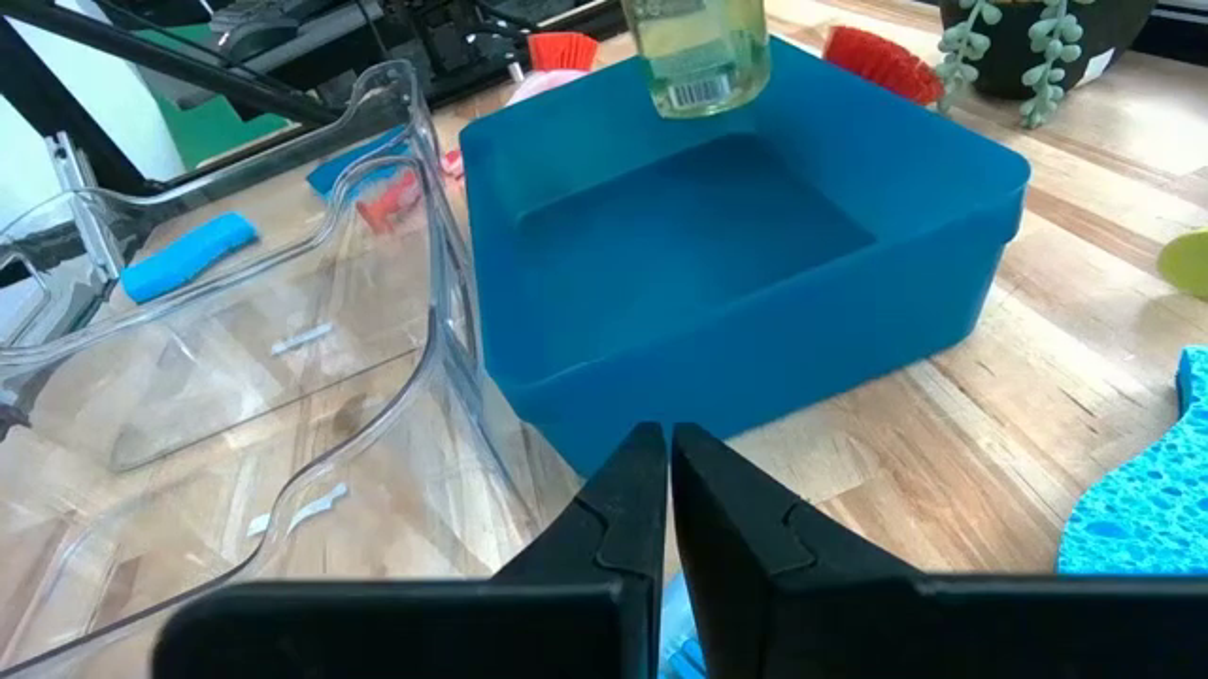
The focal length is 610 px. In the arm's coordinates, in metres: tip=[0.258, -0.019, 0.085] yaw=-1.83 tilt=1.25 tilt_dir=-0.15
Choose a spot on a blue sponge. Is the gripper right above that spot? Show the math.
Blue sponge: pixel (1139, 521)
Going straight down, the gripper lands at: (765, 665)
Offset right in the picture ≈ 0.106 m
Offset up in the picture ≈ 0.021 m
Picture right, in the arm's axes = (cos(yaw), sin(yaw)) = (cos(-1.83), sin(-1.83)) = (-0.256, -0.967)
Picture up, in the arm's axes = (-sin(yaw), cos(yaw)) = (0.967, -0.256)
Move = offset right · picture right + offset up · picture up = 0.106 · (-0.256, -0.967) + 0.021 · (0.967, -0.256) = (-0.007, -0.108) m
Goal = tip + move = (0.258, -0.019) + (-0.007, -0.108) = (0.251, -0.127) m
Length of the move = √((-0.007)² + (-0.108)²) = 0.108 m
Lined up (within 0.02 m)? 0.108 ≥ 0.02, so no
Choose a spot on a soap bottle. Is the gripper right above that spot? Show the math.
Soap bottle: pixel (703, 36)
Going straight down, the gripper lands at: (765, 665)
Offset right in the picture ≈ 0.033 m, ignoring height (the point only appears left of the landing spot because of the viewpoint)
Offset up in the picture ≈ 0.237 m
Picture right, in the arm's axes = (cos(yaw), sin(yaw)) = (cos(-1.83), sin(-1.83)) = (-0.256, -0.967)
Picture up, in the arm's axes = (-sin(yaw), cos(yaw)) = (0.967, -0.256)
Move = offset right · picture right + offset up · picture up = 0.033 · (-0.256, -0.967) + 0.237 · (0.967, -0.256) = (0.221, -0.093) m
Goal = tip + move = (0.258, -0.019) + (0.221, -0.093) = (0.479, -0.112) m
Length of the move = √(0.221² + (-0.093)²) = 0.240 m
Lined up (within 0.02 m)? 0.240 ≥ 0.02, so no
